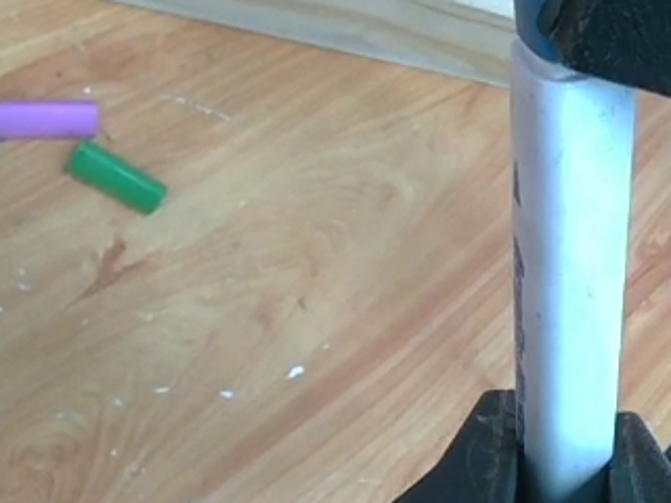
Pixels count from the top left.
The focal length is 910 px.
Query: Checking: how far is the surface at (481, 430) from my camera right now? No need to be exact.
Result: The surface at (481, 430) is at a depth of 122 millimeters.
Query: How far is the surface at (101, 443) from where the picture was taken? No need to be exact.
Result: The distance between the lens and the surface at (101, 443) is 311 millimeters.
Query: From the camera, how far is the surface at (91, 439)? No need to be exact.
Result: In camera coordinates, the surface at (91, 439) has a depth of 310 millimeters.
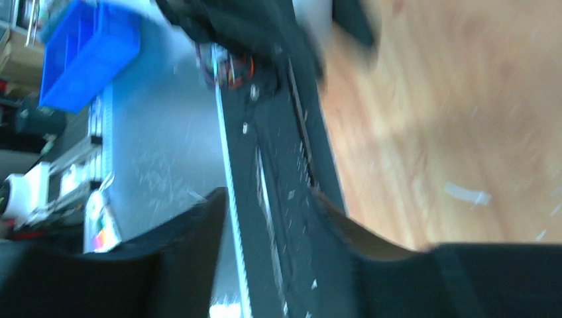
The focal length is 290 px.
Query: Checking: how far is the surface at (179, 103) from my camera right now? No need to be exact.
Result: The surface at (179, 103) is at a depth of 508 millimeters.
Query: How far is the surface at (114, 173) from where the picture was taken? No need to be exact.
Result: The distance between the lens and the surface at (114, 173) is 605 millimeters.
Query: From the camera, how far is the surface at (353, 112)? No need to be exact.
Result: In camera coordinates, the surface at (353, 112) has a depth of 318 millimeters.
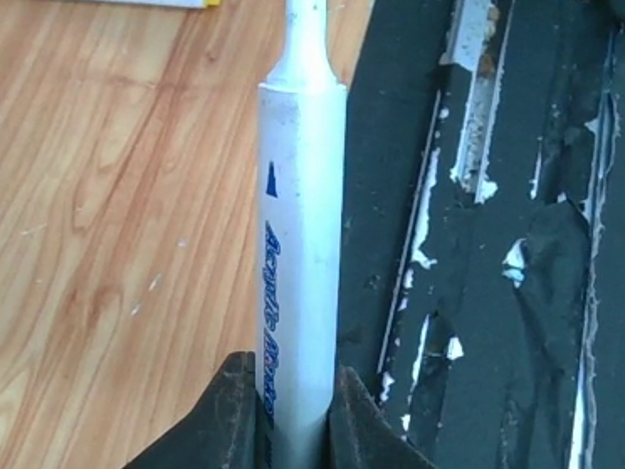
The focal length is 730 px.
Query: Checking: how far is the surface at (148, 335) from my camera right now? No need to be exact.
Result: The surface at (148, 335) is at a depth of 228 millimeters.
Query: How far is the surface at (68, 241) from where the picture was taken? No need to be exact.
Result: The distance between the lens and the surface at (68, 241) is 239 millimeters.
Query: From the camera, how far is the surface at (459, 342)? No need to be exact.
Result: In camera coordinates, the surface at (459, 342) has a depth of 238 millimeters.
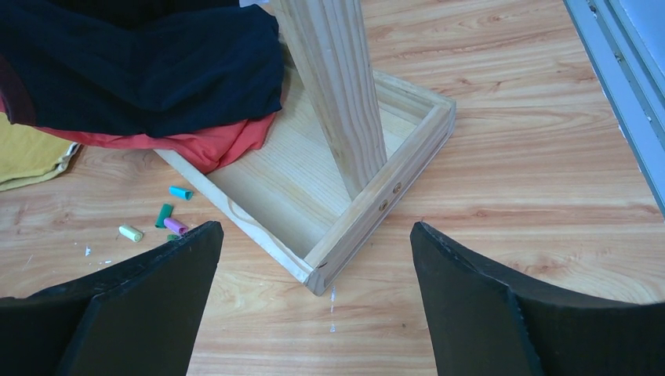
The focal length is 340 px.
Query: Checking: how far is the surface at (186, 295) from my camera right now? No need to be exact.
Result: The surface at (186, 295) is at a depth of 113 millimeters.
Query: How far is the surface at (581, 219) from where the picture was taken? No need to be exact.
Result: The distance between the lens and the surface at (581, 219) is 305 millimeters.
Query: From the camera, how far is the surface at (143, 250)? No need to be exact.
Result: In camera coordinates, the surface at (143, 250) has a depth of 408 millimeters.
